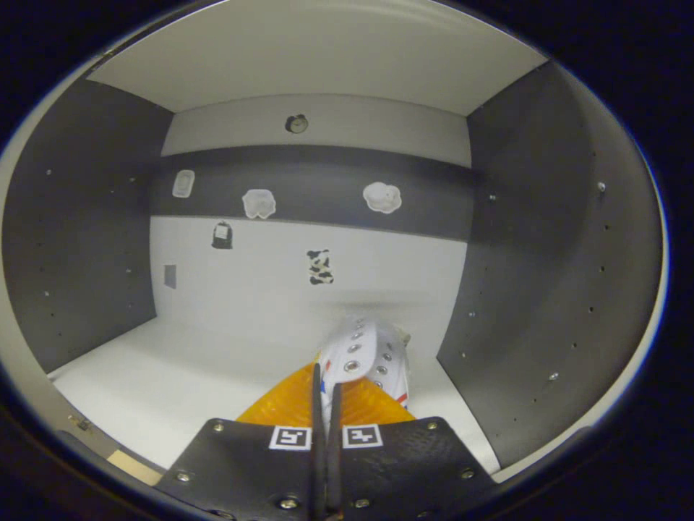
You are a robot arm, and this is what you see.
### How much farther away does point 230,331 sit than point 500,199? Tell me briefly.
10.0 cm.

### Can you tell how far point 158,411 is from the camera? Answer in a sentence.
It's roughly 12.5 cm from the lens.

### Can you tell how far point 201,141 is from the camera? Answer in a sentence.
I'd say 26.6 cm.

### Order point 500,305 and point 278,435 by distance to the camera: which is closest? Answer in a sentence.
Point 278,435 is closer to the camera.

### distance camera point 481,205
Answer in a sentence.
I'd say 26.7 cm.

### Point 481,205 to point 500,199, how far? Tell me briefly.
Around 4.5 cm, point to point.

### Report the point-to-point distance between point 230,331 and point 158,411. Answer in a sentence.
That's roughly 20.2 cm.

